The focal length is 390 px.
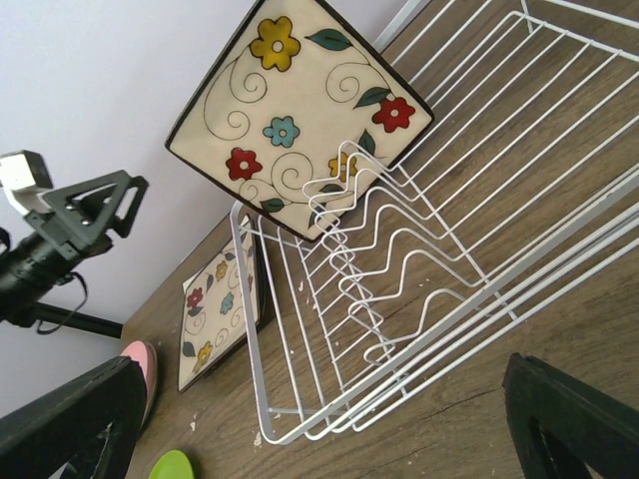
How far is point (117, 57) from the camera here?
577 millimetres

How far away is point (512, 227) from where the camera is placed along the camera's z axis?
0.338m

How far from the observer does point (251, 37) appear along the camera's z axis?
1.163 feet

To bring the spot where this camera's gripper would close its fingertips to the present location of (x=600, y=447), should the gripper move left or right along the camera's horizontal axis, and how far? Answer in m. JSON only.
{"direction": "right", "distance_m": 0.045}

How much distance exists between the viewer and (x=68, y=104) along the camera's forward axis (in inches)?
24.07

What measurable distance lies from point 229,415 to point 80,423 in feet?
1.662

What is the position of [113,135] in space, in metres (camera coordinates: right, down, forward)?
(-0.350, -0.179, 0.663)

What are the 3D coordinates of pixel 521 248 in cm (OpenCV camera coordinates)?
(16.8, 0.8, 31.9)

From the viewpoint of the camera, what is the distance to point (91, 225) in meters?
0.388

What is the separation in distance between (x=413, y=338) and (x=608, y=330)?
0.153m

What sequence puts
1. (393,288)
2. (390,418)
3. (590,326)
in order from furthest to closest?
1. (393,288)
2. (390,418)
3. (590,326)

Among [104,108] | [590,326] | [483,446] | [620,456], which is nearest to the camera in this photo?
[620,456]

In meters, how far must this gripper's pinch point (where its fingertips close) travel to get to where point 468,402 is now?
0.264

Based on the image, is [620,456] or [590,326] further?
[590,326]

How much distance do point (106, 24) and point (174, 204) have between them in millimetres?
338

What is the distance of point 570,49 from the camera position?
0.364 m

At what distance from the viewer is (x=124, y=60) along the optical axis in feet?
1.909

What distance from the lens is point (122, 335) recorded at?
96.9cm

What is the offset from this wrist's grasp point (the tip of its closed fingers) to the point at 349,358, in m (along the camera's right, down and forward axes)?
(0.033, 0.091, 0.315)

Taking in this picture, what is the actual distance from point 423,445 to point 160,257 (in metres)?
0.735

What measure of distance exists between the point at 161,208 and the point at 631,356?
765 mm

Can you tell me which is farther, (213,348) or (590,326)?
(213,348)

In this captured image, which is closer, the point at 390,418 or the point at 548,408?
the point at 548,408

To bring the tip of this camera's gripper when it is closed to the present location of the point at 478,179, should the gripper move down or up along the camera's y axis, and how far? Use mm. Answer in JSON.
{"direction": "up", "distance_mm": 94}

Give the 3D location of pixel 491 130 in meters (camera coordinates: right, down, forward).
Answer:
(0.177, -0.111, 0.393)

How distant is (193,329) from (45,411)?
2.015 ft

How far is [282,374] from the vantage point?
48.1cm
